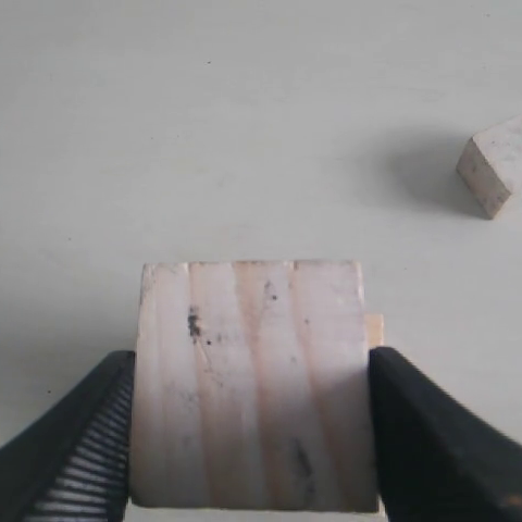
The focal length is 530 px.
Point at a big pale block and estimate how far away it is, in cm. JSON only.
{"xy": [223, 399], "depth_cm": 9.3}
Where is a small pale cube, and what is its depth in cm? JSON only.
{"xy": [511, 160], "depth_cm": 29.0}
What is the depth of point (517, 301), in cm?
30.4
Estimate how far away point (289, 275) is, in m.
0.112
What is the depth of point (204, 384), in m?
0.107
